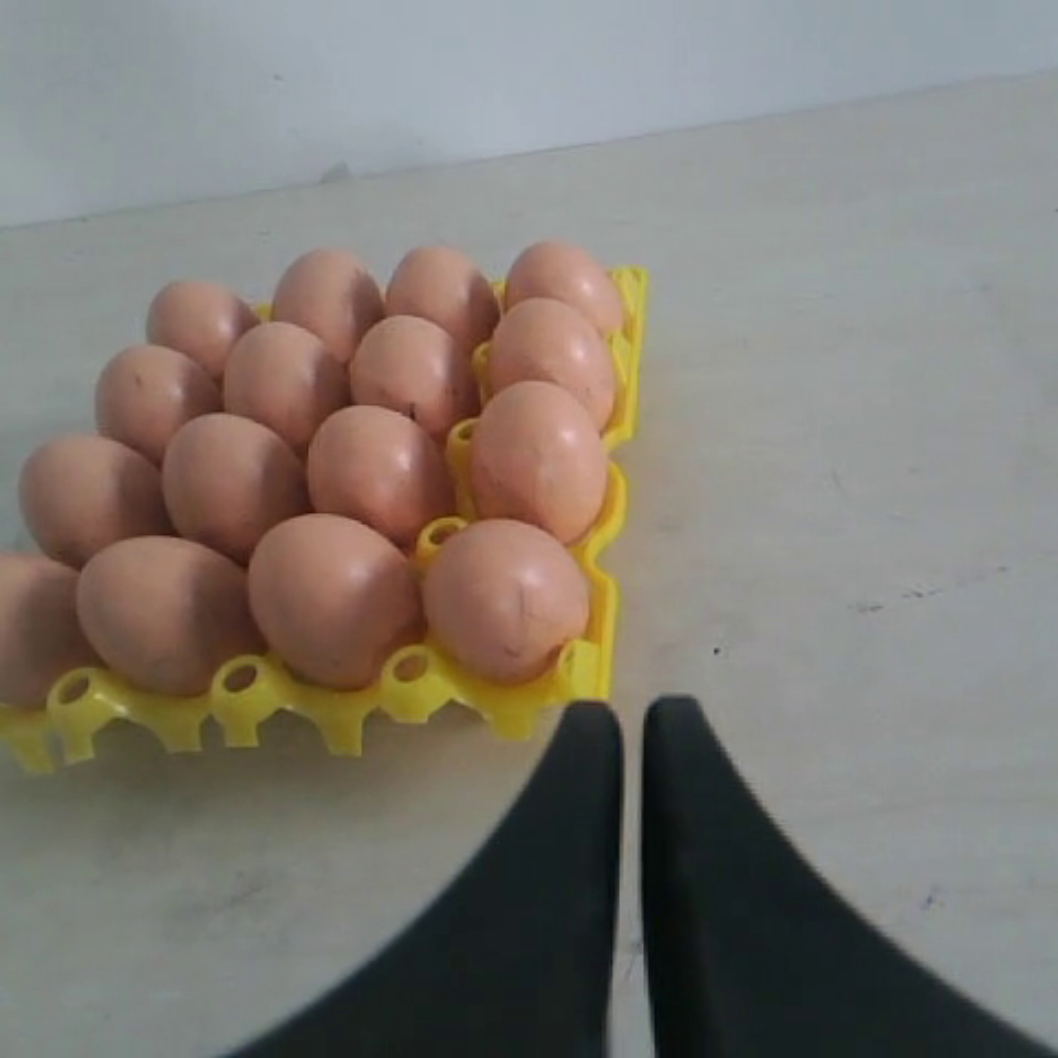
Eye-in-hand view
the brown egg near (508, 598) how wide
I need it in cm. 4.4 cm
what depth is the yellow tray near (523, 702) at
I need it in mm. 291 mm
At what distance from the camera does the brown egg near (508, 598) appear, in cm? 28.2 cm
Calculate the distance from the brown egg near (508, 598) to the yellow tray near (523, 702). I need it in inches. 1.2 in
